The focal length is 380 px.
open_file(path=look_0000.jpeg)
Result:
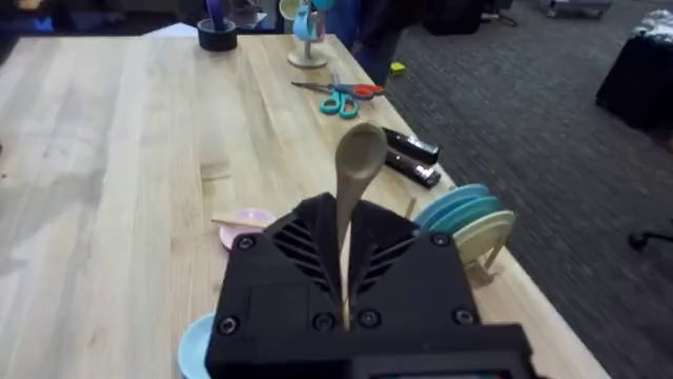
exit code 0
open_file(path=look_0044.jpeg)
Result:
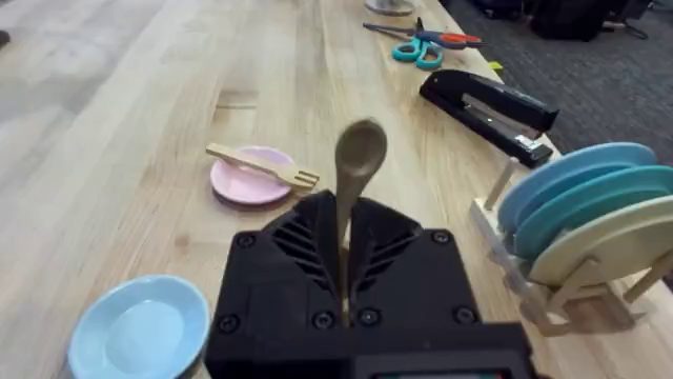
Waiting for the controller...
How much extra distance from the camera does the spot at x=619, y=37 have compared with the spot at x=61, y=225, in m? 3.18 m.
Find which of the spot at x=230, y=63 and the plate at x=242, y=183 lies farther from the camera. The spot at x=230, y=63.
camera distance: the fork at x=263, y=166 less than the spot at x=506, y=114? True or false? True.
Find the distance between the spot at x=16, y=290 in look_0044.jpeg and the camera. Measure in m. 0.26 m.
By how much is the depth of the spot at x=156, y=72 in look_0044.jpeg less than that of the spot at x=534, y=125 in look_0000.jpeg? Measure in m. 2.08 m.
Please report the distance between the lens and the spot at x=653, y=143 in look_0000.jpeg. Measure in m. 2.58 m.
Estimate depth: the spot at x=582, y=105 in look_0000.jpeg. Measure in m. 2.89 m.
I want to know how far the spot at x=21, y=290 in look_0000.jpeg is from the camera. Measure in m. 0.43 m.
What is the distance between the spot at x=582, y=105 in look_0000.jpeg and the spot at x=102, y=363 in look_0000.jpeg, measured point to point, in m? 3.32 m.
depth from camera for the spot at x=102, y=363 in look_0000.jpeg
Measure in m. 0.38 m.
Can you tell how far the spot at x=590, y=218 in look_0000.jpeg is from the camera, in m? 1.94 m.
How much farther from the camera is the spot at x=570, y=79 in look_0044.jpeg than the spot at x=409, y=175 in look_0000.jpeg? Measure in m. 2.03 m.
